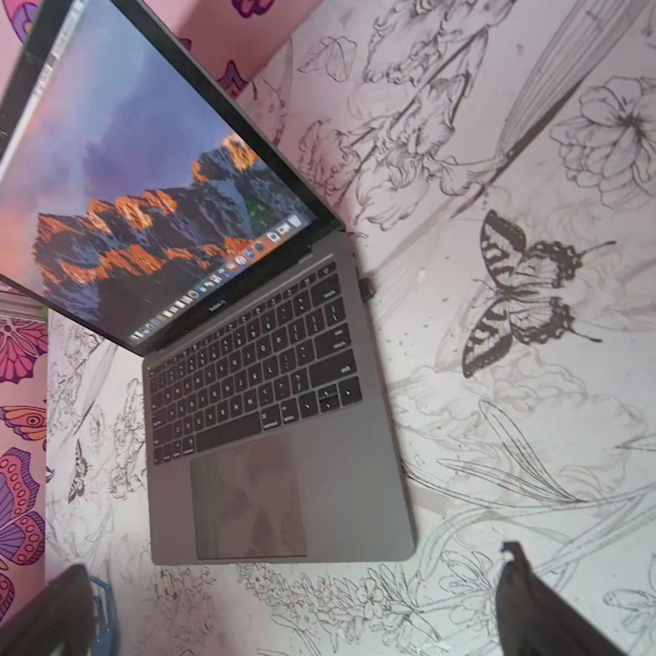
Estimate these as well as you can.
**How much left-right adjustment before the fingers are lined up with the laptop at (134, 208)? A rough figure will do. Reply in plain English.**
To be in line with the laptop at (134, 208), the fingertips should slide 5in left.

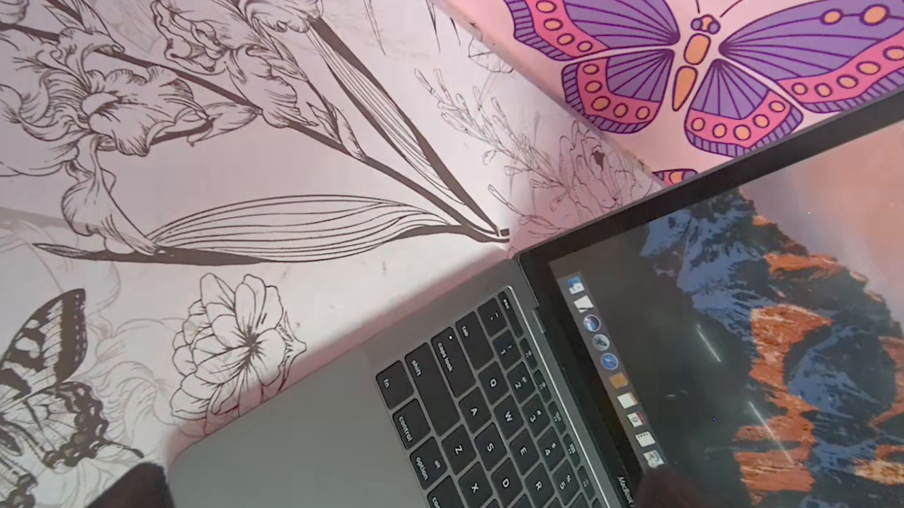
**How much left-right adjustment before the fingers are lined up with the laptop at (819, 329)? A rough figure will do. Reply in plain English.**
To be in line with the laptop at (819, 329), the fingertips should slide 8in right.

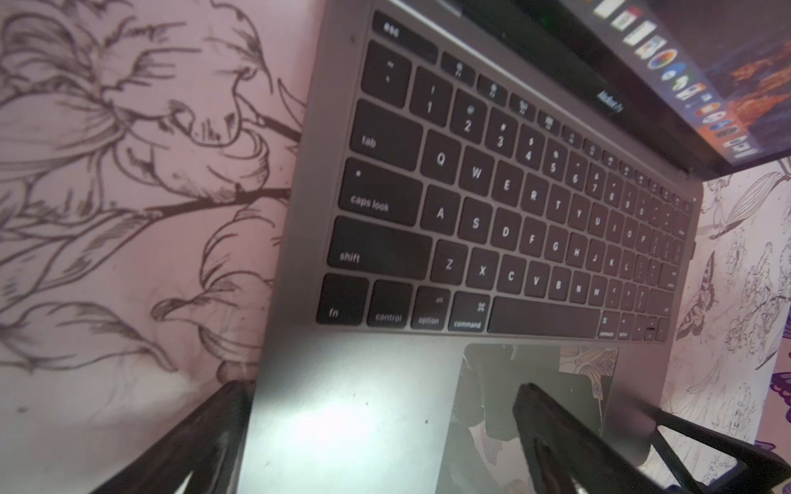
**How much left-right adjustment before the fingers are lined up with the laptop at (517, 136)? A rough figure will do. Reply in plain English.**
To be in line with the laptop at (517, 136), the fingertips should slide 2in right.

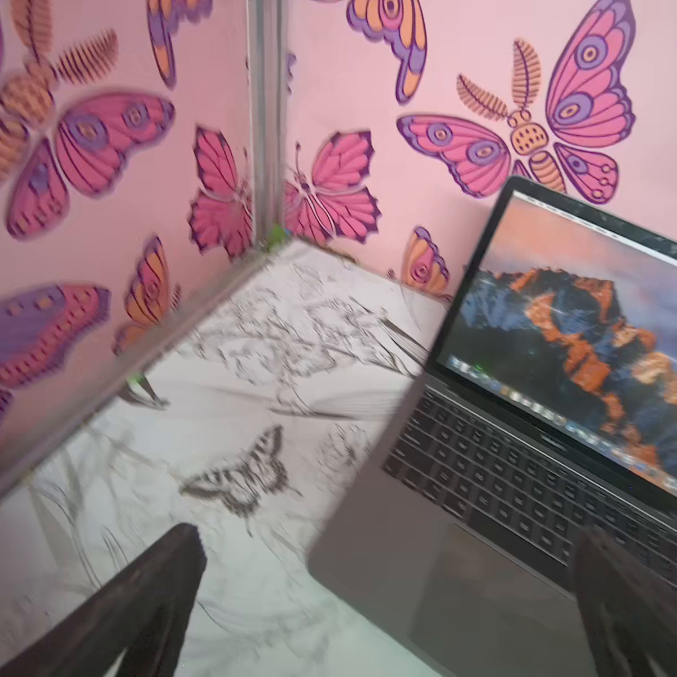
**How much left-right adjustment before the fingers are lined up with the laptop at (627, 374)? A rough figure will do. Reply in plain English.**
To be in line with the laptop at (627, 374), the fingertips should slide 8in right.

